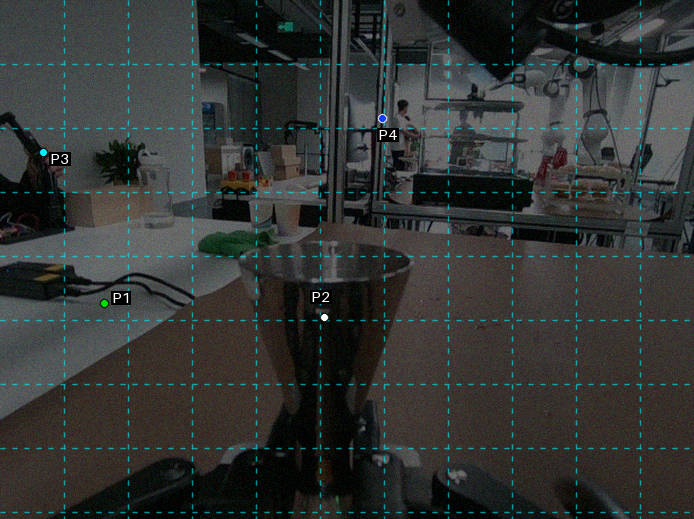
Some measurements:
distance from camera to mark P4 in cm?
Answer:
209.3
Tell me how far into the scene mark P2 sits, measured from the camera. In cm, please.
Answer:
11.5
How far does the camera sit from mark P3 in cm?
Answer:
117.2
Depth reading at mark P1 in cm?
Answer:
70.0
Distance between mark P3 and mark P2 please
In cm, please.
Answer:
133.8
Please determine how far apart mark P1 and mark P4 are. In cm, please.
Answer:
165.5
